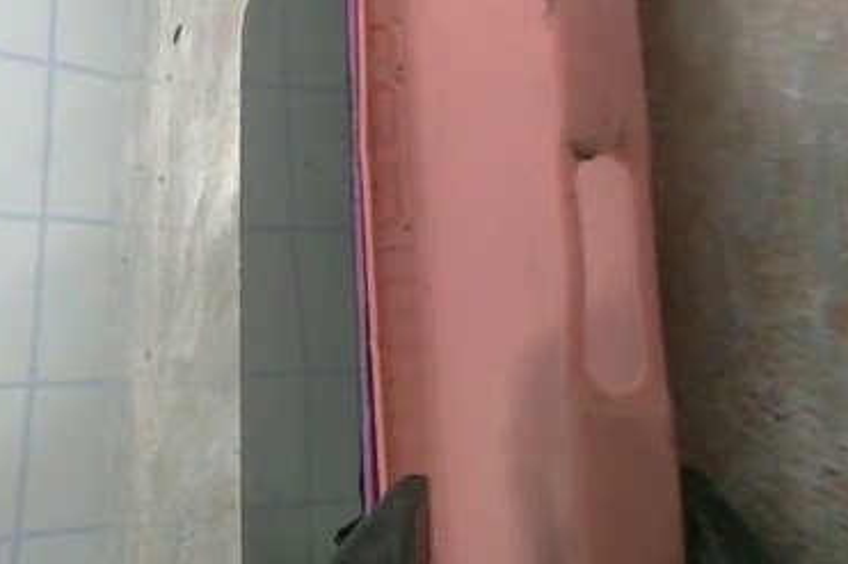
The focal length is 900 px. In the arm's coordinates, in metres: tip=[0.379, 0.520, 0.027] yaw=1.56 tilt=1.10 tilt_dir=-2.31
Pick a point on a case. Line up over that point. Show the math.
Case: at (513, 176)
Going straight down, the gripper lands at: (570, 524)
Gap right in the picture ~ -0.013 m
Gap up in the picture ~ 0.040 m
Picture right, in the arm's axes = (cos(yaw), sin(yaw)) = (cos(1.56), sin(1.56)) = (0.011, 1.000)
Picture up, in the arm's axes = (-sin(yaw), cos(yaw)) = (-1.000, 0.011)
Move = gap right * picture right + gap up * picture up = -0.013 * (0.011, 1.000) + 0.040 * (-1.000, 0.011) = (-0.040, -0.013) m
Target = tip + move = (0.379, 0.520) + (-0.040, -0.013) = (0.339, 0.507) m
Distance to move = sqrt((-0.040)**2 + (-0.013)**2) = 0.042 m
Lined up before moving (within 0.02 m)? 0.042 >= 0.02, so no
